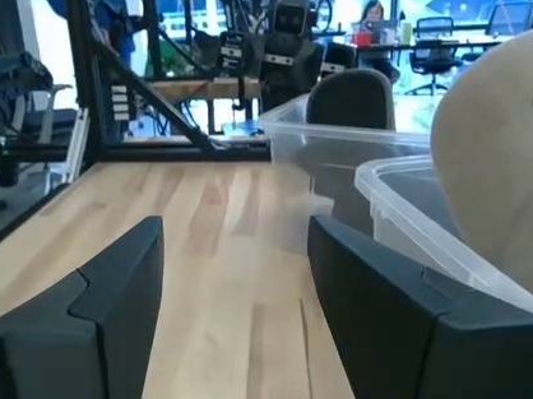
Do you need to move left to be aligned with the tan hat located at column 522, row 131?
No.
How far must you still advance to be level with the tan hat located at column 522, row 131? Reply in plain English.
The remaining forward travel before the fingers are even with the tan hat located at column 522, row 131 is 0.123 m.
